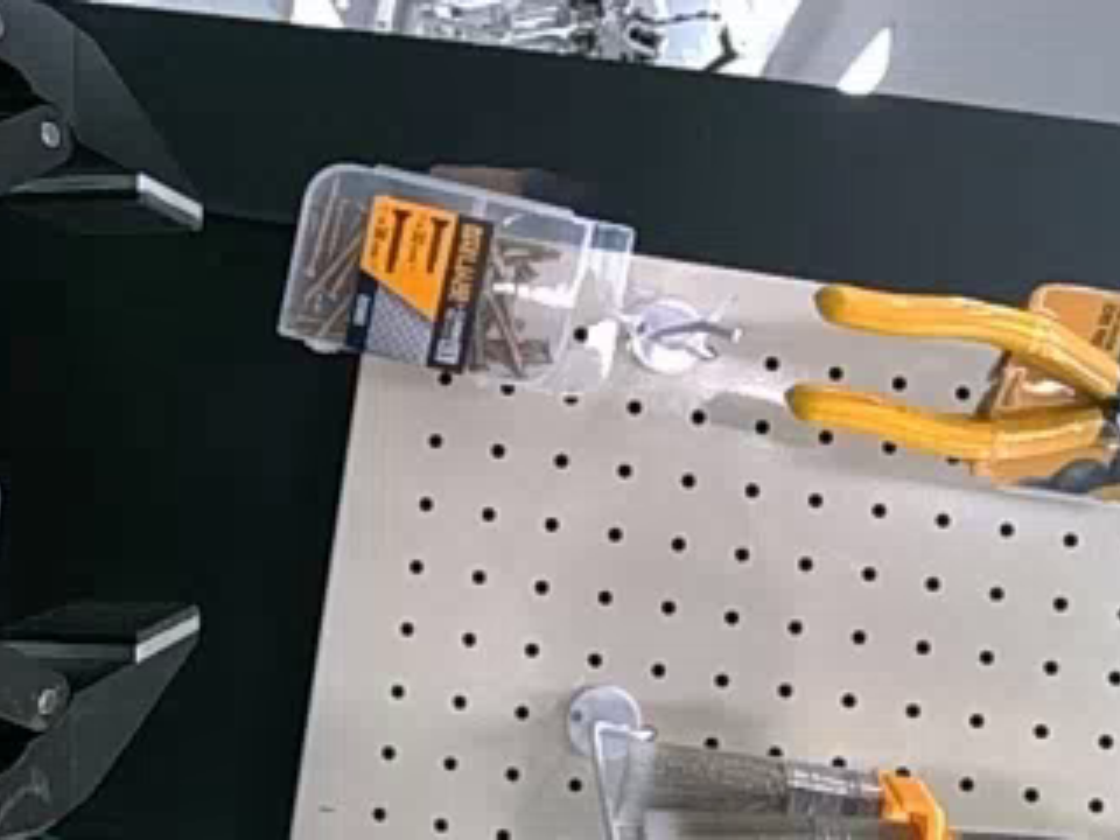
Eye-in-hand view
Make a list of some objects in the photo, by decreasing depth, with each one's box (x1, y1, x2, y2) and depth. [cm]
- metal pegboard hook: [626, 298, 742, 374], 34.6 cm
- metal pegboard hook: [567, 686, 654, 840], 34.1 cm

